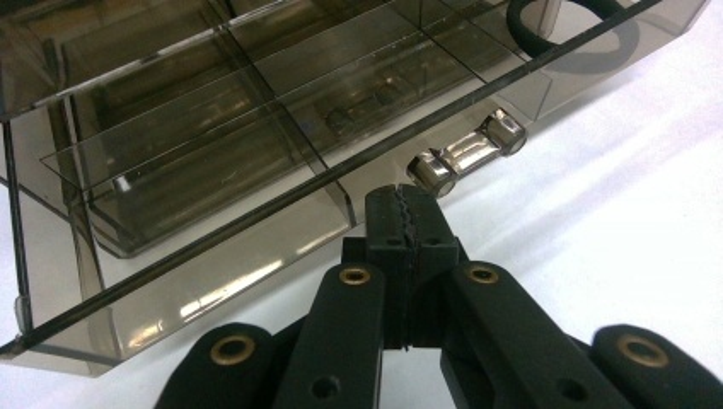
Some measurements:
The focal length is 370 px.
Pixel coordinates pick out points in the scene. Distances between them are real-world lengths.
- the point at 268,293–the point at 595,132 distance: 15.4 centimeters
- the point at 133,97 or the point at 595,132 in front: the point at 595,132
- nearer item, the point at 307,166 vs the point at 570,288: the point at 570,288
